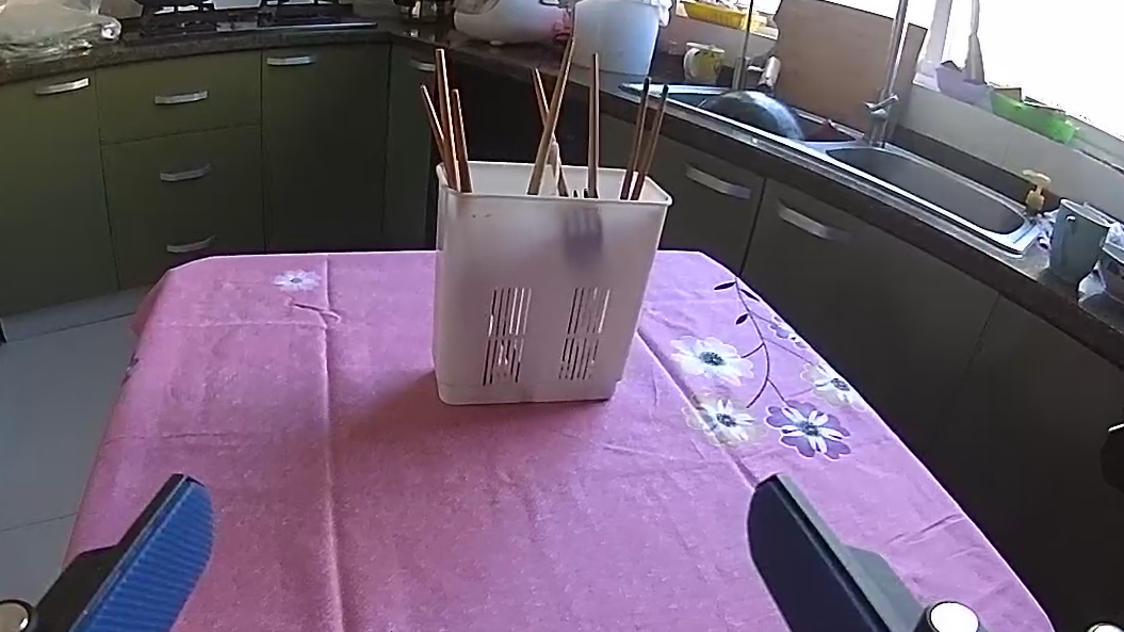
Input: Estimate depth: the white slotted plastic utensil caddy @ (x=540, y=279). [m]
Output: 0.412 m.
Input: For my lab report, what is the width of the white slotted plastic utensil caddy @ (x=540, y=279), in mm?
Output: 138 mm.
